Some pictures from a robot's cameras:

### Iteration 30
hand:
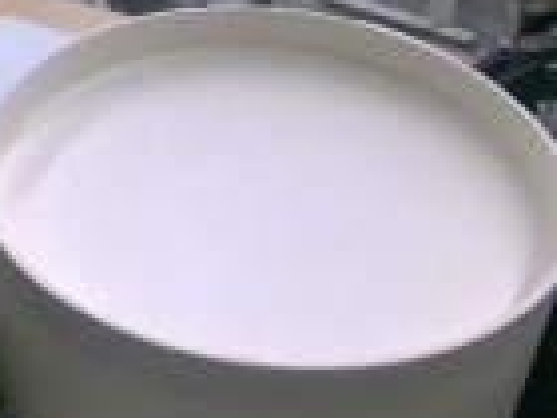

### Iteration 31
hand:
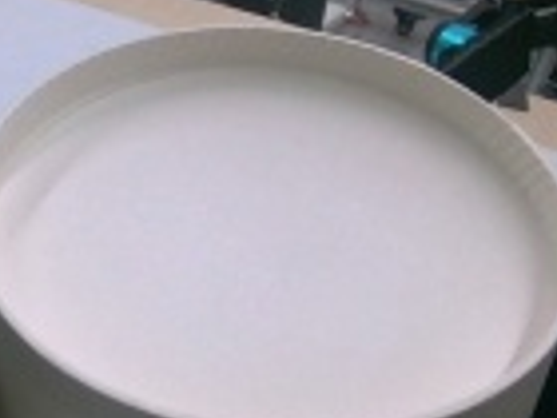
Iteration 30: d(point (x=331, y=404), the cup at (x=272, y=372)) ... 0.6cm.
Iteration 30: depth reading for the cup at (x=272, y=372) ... 6.7cm.
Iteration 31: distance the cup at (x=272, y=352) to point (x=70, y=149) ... 3.3cm.
